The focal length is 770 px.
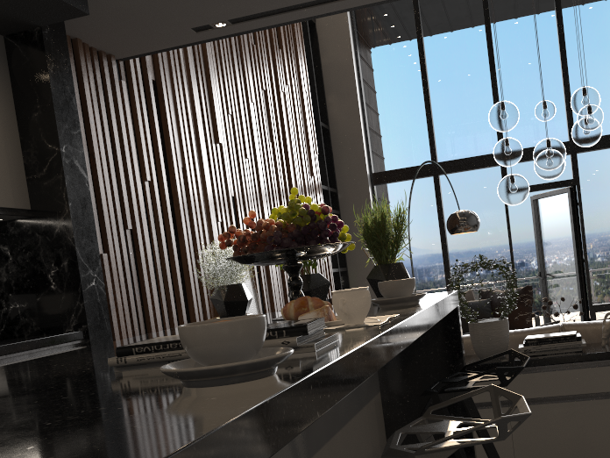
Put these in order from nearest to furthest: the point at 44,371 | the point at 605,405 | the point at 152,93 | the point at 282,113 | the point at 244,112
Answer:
1. the point at 44,371
2. the point at 605,405
3. the point at 152,93
4. the point at 244,112
5. the point at 282,113

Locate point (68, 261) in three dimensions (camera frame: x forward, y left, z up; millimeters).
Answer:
(3650, 1104, -155)

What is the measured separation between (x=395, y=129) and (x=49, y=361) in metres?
8.97

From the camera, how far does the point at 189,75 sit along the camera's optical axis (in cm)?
560

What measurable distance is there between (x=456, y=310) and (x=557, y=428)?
1.69 meters

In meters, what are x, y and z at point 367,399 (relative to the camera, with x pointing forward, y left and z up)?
(2.37, -0.20, -0.54)

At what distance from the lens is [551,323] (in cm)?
453

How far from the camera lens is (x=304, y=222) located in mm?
2150

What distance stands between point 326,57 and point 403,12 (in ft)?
3.75

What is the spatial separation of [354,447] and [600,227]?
27.1 feet

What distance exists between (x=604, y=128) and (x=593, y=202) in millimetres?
900

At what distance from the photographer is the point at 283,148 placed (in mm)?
7611

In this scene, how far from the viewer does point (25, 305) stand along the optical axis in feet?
12.2

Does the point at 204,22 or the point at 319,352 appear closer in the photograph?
the point at 319,352

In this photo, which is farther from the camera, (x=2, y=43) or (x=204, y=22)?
(x=204, y=22)

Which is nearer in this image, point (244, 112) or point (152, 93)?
point (152, 93)

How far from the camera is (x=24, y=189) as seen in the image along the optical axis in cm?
369

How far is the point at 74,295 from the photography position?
3.64 metres

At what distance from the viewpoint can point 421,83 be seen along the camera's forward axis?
33.5 feet

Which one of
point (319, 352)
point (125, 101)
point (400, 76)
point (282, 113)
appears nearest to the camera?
point (319, 352)

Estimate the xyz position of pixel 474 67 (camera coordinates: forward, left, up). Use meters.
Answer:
(10.04, -2.16, 2.02)

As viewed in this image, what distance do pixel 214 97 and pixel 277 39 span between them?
88.6 inches

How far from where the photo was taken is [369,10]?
10447 millimetres
